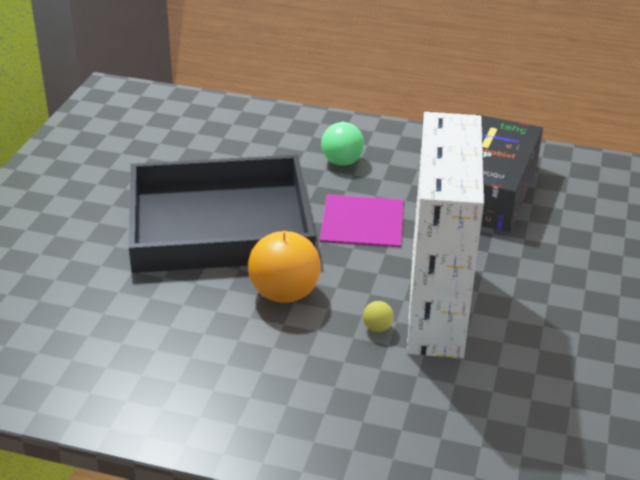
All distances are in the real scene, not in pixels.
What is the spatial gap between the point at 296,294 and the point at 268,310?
0.042 m

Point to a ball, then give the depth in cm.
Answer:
[378,316], 115.2 cm

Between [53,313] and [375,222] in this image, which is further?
[375,222]

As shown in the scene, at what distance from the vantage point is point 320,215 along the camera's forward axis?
1350 millimetres

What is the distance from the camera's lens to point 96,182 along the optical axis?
4.601 ft

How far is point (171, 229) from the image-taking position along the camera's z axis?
1.316 meters

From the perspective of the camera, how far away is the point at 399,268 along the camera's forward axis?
4.152 ft

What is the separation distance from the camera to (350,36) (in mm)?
3636

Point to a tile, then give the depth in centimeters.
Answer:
[362,221], 133.5 centimeters

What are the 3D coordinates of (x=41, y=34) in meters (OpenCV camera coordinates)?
(-0.674, -0.497, 2.607)

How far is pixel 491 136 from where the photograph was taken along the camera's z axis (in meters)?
1.391

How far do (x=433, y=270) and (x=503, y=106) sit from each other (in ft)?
7.465

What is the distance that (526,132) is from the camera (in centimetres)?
140.1

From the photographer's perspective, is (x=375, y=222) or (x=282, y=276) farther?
(x=375, y=222)

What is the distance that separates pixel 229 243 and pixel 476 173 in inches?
12.69

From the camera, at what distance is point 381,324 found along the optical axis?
115.4 centimetres

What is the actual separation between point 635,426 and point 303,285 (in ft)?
1.225

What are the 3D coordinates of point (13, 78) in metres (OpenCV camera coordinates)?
(-0.457, -0.241, 1.608)

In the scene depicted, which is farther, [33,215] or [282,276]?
[33,215]
